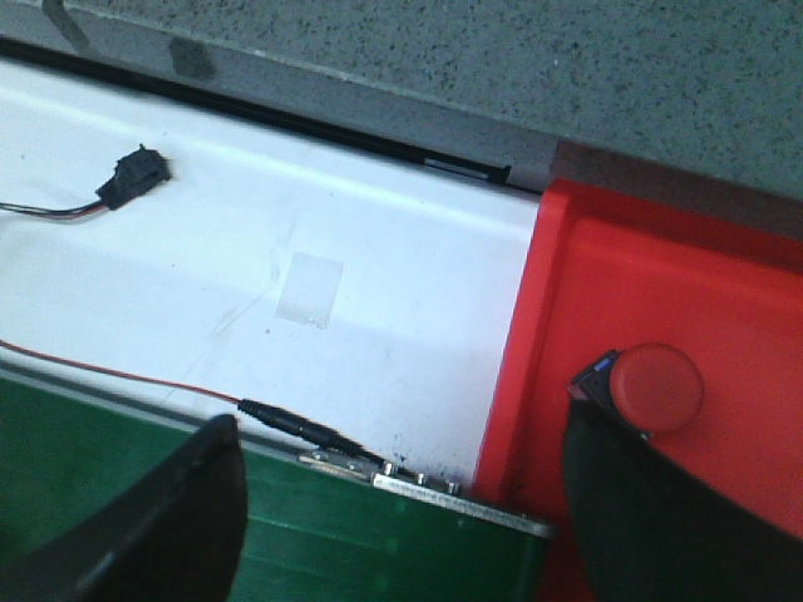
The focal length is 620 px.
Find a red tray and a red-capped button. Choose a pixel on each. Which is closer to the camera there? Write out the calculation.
Red tray: at (625, 272), depth ≈ 34.7 cm
Red-capped button: at (656, 383), depth ≈ 26.0 cm
Comparison: 26.0 < 34.7
Answer: red-capped button
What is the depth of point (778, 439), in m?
0.326
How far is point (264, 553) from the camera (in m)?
0.253
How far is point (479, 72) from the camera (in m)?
0.276
